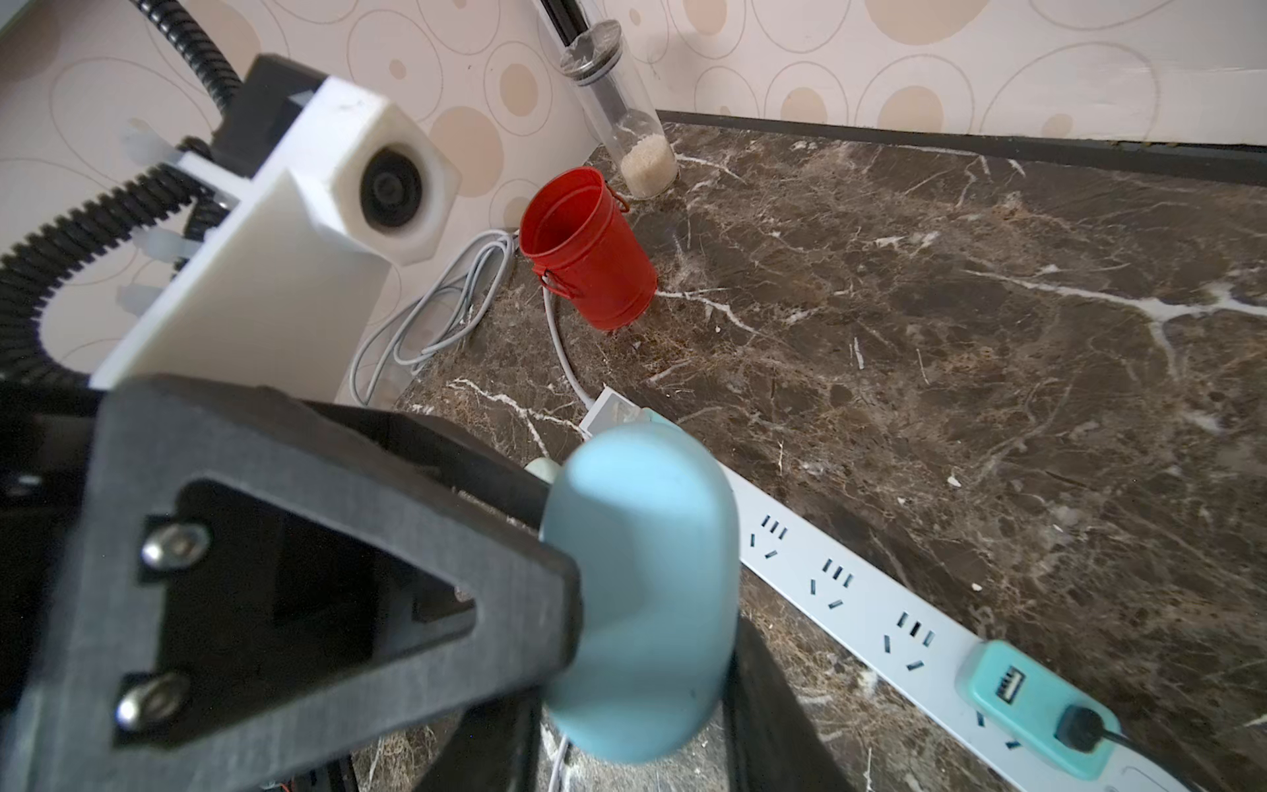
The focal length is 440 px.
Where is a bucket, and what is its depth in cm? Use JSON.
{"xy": [591, 265], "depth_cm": 39.9}
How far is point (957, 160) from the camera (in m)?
0.367
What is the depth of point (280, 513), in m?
0.084
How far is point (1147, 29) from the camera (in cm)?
29.7
